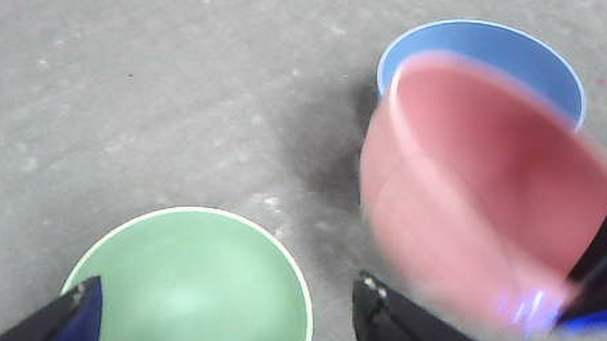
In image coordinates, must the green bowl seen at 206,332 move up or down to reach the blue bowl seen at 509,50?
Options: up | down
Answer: up
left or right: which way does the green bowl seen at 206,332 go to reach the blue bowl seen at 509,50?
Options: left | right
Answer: right
